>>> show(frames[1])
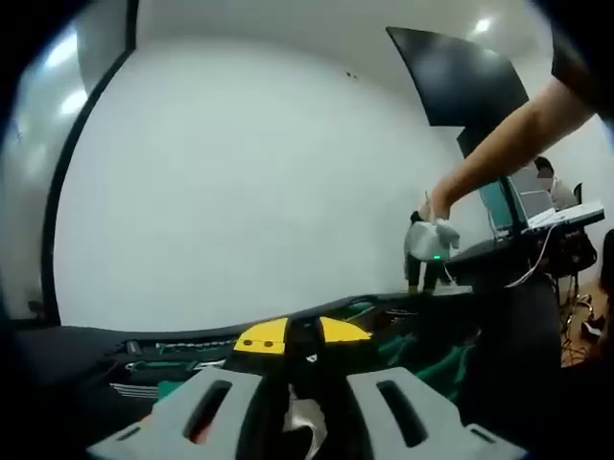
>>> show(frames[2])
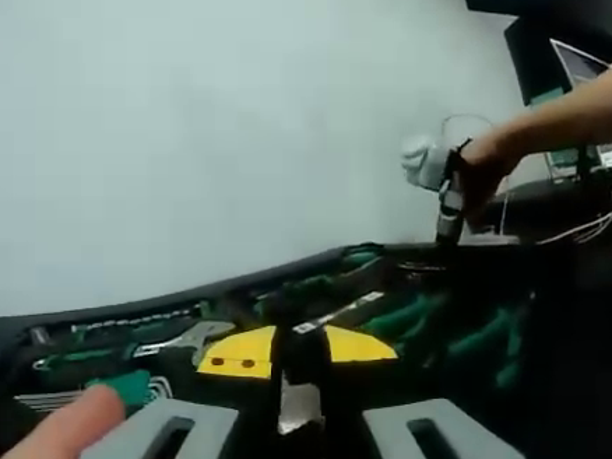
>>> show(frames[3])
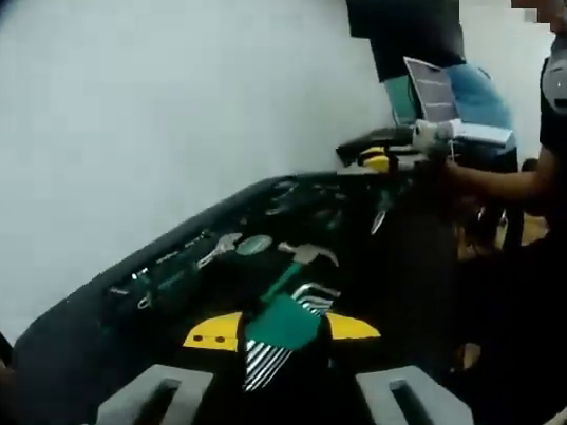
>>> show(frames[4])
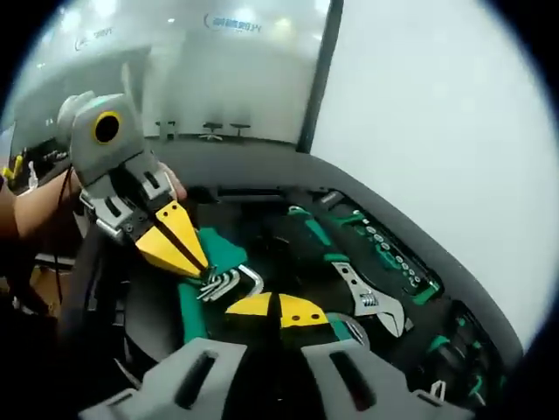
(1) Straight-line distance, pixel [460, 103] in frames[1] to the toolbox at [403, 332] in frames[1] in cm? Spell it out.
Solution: fifty-seven centimetres
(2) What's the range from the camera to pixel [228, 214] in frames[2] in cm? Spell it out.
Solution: sixty-six centimetres
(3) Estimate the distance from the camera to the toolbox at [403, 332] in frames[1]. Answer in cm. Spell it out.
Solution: twenty-three centimetres
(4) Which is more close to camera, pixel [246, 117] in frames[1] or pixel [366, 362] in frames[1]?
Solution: pixel [366, 362] in frames[1]
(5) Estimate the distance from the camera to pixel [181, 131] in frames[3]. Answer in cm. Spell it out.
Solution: sixty-five centimetres
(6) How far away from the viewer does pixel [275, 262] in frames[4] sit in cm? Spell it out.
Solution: sixteen centimetres
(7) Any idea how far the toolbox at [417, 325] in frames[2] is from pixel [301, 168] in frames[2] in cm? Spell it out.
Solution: sixty-one centimetres
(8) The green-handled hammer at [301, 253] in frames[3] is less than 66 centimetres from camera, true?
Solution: yes
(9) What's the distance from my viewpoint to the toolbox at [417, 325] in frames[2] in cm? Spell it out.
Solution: twenty centimetres
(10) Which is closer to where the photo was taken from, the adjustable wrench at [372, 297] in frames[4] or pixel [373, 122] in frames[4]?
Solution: the adjustable wrench at [372, 297] in frames[4]
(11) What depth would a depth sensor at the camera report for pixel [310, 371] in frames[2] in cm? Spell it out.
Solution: seventeen centimetres
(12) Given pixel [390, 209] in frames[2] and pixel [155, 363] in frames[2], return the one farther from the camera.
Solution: pixel [390, 209] in frames[2]
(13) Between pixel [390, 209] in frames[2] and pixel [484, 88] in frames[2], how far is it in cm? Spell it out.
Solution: one hundred seventeen centimetres
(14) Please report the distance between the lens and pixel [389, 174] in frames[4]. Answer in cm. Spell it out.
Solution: forty-nine centimetres
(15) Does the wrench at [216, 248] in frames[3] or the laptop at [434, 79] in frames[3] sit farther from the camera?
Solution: the laptop
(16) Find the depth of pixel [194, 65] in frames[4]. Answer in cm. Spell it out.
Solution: fifty-one centimetres
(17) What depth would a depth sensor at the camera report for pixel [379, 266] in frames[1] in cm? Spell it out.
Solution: eighty-eight centimetres
